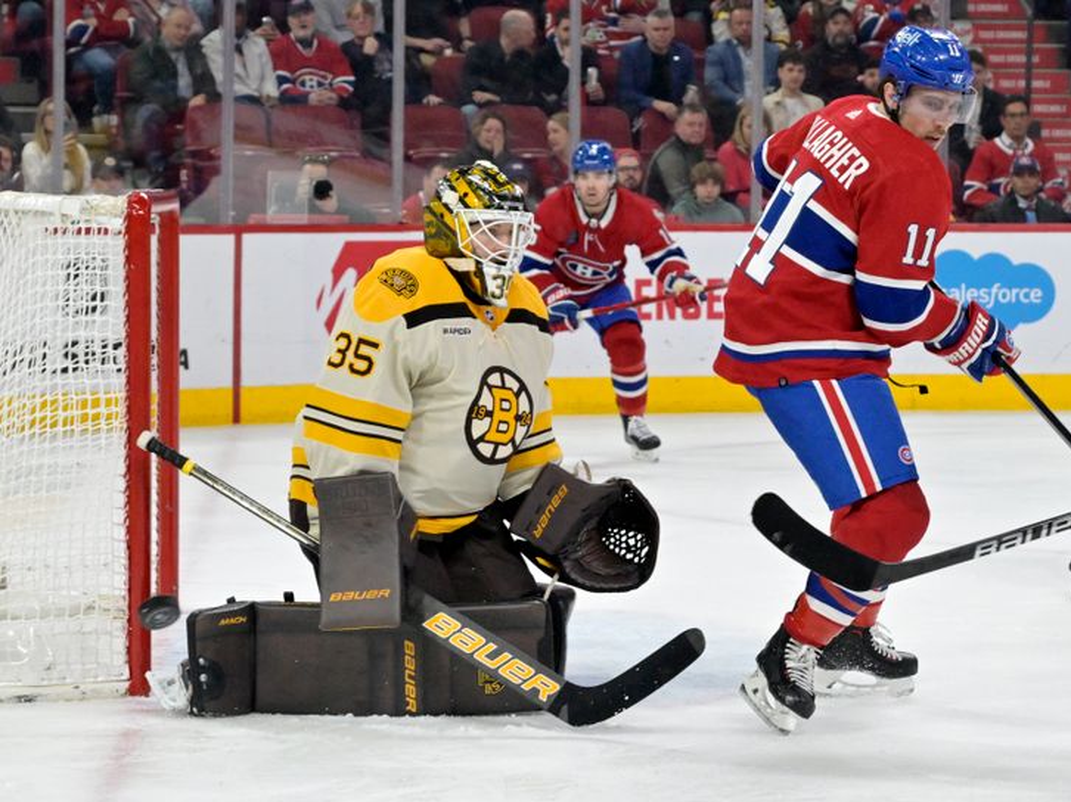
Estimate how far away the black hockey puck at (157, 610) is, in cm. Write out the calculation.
Edges: (138, 612), (181, 612)
Real span: about 7.0 cm
Span in pixels = 181 - 138 = 43 px
Focal length: about 3890 px
Depth = focal length * real span / span in pixels = 3890 * 7.0 / 43 = 633.3 cm
